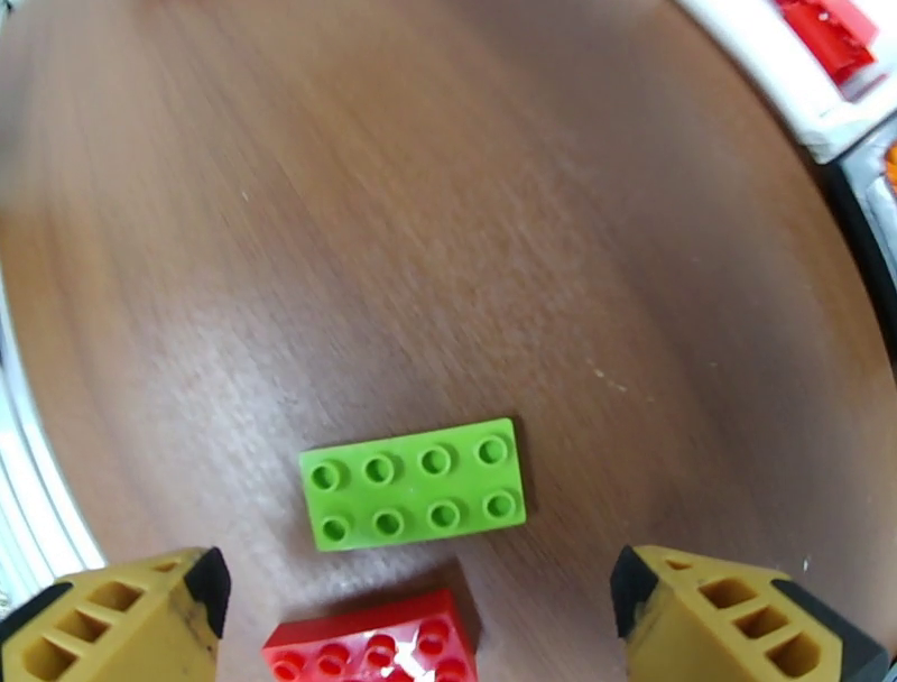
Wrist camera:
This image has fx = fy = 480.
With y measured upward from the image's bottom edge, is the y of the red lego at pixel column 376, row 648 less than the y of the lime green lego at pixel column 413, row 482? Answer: Yes
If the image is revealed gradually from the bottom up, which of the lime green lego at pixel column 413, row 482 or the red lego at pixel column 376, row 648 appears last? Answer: The lime green lego
